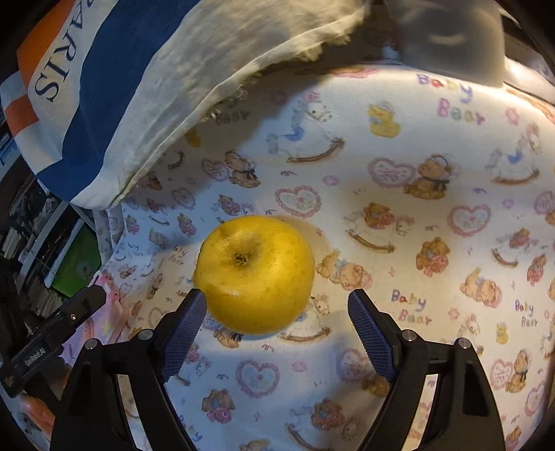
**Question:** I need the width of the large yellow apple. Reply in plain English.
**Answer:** 8 cm wide.

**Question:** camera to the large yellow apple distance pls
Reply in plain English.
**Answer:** Its depth is about 12 cm.

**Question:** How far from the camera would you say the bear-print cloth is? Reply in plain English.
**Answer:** 13 cm.

